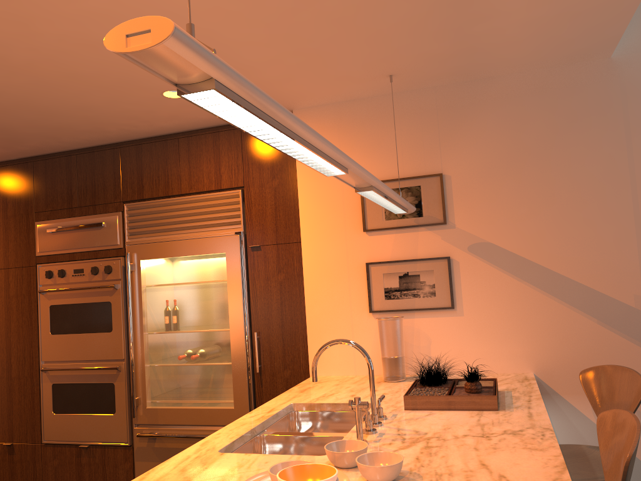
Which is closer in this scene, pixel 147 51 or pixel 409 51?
pixel 147 51

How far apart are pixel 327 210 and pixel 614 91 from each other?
1714 millimetres

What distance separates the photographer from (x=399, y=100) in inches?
132

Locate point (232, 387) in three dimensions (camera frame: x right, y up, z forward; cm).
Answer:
(-57, -96, 362)

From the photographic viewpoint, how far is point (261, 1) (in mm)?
2162

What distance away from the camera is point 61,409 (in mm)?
4006

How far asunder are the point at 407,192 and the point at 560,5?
127 centimetres

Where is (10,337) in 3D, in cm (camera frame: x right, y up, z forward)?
(-233, -73, 419)

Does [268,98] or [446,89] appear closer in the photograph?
[268,98]

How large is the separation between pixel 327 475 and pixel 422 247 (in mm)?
2104

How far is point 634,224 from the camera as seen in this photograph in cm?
292

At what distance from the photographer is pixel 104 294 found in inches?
155

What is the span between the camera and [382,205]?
103 inches

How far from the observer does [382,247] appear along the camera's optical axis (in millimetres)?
3325

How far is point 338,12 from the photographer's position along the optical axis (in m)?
2.29

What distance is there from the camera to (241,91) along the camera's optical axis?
1.01 meters

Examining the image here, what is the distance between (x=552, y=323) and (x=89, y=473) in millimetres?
3256

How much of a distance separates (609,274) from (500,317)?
1.98 ft

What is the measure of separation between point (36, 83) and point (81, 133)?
36.9 inches

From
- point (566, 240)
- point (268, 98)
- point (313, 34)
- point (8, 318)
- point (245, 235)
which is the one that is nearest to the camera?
point (268, 98)

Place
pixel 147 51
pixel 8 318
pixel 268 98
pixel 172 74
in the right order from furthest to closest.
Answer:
pixel 8 318
pixel 268 98
pixel 172 74
pixel 147 51

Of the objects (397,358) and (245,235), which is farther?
(245,235)

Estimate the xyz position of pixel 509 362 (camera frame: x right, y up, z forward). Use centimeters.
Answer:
(105, -68, 308)
